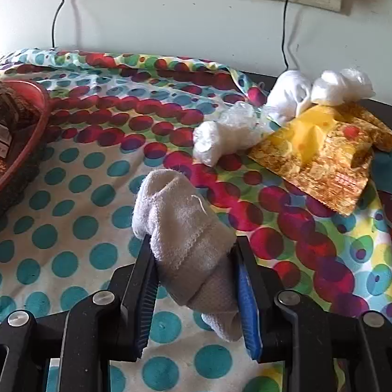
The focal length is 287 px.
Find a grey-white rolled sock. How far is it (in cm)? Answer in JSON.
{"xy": [182, 235], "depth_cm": 10.4}
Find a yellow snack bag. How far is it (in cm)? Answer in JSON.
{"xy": [330, 148], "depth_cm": 23.2}
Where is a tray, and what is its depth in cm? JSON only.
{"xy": [24, 157], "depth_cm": 24.7}
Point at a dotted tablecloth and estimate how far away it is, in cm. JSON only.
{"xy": [85, 227], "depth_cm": 23.6}
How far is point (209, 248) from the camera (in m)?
0.102
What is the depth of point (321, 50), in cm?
35.3
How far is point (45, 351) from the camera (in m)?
0.061
